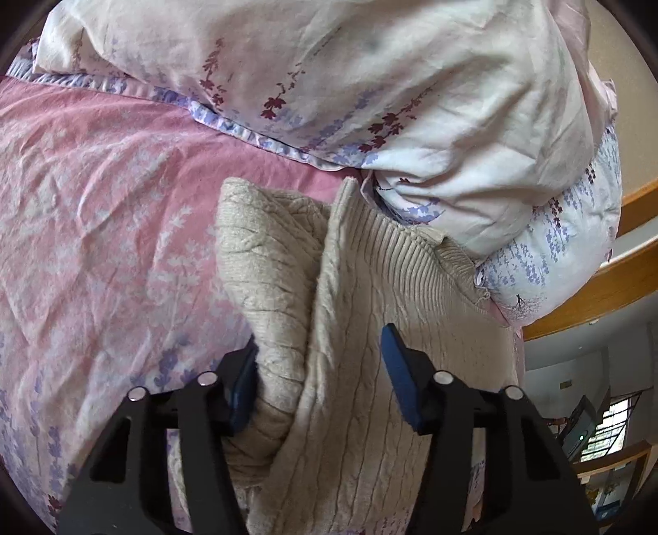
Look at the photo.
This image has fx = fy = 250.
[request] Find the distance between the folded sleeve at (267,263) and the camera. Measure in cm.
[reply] I'd estimate 10.0cm.
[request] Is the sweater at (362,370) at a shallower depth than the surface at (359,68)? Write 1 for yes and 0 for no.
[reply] 0
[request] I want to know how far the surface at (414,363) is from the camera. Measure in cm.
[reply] About 8.7cm.
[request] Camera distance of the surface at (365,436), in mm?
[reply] Somewhere near 108mm.
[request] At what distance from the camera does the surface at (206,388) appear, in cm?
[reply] It's roughly 6.7cm from the lens.
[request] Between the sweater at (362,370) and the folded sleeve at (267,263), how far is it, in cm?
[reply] Around 7.1cm, point to point.
